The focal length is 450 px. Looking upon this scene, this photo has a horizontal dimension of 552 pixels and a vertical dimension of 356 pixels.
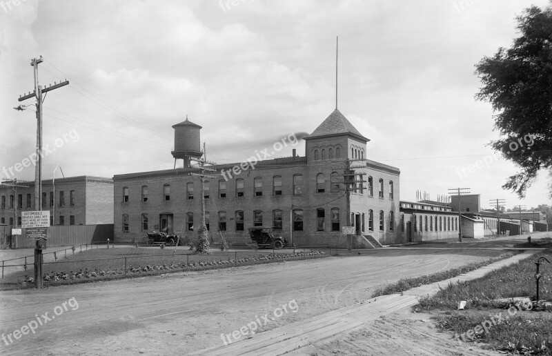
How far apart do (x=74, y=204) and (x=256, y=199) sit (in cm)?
3091

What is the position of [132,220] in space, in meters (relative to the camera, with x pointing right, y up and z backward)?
(-18.85, -5.59, -59.56)

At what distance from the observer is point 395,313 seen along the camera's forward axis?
1085 centimetres

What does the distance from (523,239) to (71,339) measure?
74.7m

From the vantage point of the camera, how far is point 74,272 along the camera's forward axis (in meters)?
20.8

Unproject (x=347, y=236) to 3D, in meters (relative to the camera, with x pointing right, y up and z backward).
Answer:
(7.02, -5.80, -44.44)

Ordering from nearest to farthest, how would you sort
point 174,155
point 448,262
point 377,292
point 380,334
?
1. point 380,334
2. point 377,292
3. point 448,262
4. point 174,155

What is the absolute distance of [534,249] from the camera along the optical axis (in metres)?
38.3

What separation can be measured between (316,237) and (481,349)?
127 ft

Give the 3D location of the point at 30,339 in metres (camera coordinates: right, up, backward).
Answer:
(-4.97, -3.28, -9.16)

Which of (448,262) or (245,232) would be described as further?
(245,232)

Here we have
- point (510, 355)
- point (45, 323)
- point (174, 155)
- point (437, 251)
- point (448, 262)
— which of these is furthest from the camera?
point (174, 155)

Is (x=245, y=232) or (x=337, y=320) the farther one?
(x=245, y=232)

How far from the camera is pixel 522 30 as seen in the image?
39438mm

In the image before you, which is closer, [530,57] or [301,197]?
[530,57]

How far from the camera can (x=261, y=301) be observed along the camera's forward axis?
13.8 metres

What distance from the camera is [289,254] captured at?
32812mm

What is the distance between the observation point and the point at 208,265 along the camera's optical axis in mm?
25266

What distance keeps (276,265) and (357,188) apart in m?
18.0

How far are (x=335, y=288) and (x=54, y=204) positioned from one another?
6134 cm

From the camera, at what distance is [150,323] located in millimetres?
10500

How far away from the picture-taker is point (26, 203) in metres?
70.4

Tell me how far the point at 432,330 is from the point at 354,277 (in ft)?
35.5
